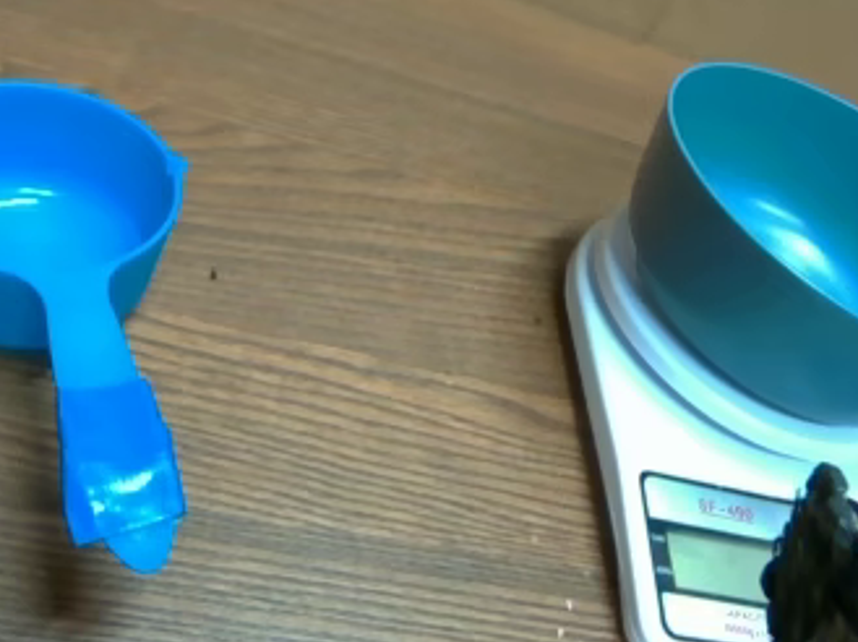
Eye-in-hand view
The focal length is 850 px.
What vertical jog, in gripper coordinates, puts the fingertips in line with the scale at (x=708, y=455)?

Down 0.14 metres.

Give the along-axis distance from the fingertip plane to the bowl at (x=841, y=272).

About 0.28 metres.

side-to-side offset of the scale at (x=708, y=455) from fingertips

Right 0.12 metres.

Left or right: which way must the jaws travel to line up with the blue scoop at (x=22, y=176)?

Left.

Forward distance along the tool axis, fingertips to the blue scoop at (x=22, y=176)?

About 0.21 metres.

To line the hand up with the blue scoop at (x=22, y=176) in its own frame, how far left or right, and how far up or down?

Left 0.13 metres / down 0.04 metres.

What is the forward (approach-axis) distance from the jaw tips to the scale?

About 0.17 metres.

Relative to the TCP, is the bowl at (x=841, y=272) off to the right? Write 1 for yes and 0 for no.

1

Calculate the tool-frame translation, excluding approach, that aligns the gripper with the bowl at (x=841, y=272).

Right 0.21 metres / down 0.12 metres.

